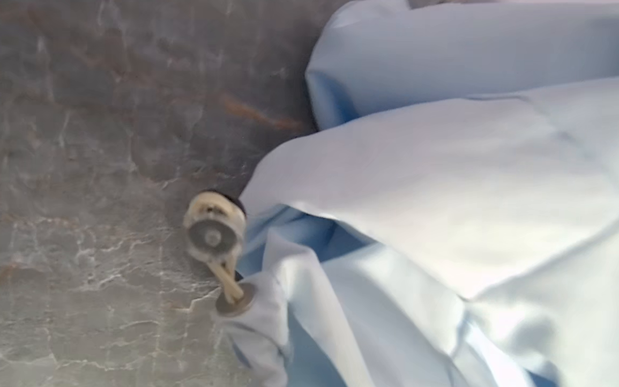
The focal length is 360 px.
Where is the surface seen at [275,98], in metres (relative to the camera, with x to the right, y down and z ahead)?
(-0.019, -0.048, 0.202)

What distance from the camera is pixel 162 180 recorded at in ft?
0.522

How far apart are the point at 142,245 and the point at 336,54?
0.133 meters

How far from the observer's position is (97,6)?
0.135 m

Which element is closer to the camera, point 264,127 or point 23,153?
point 23,153

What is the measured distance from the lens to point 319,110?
0.214 metres

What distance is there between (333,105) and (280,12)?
54 millimetres

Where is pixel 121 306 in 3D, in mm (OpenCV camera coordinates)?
(-83, 47, 150)

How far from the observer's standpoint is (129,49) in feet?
0.473

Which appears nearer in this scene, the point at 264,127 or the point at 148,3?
the point at 148,3

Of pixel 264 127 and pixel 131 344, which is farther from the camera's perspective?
pixel 264 127

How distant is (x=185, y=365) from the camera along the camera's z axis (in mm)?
176

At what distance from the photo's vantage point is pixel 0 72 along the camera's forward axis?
0.378 ft

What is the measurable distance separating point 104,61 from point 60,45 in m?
0.015

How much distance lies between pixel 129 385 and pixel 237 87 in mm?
143

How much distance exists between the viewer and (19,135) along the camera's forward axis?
4.72 inches

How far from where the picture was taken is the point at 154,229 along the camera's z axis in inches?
6.22
